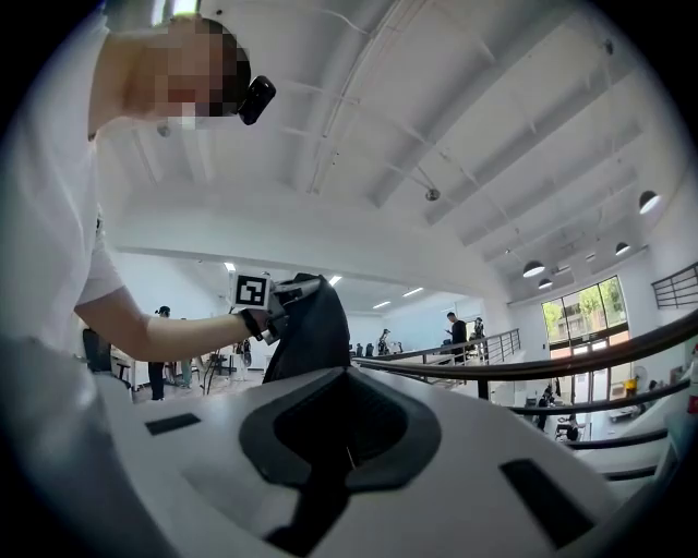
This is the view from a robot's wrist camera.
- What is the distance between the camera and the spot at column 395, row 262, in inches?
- 105.3 inches
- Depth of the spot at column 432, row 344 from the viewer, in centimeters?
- 433.1 centimeters
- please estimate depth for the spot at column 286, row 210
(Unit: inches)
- 81.8 inches
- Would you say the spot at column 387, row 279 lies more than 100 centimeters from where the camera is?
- yes
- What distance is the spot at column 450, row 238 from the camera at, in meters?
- 3.645 meters
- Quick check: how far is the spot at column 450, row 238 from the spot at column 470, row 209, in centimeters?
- 94.3 centimeters
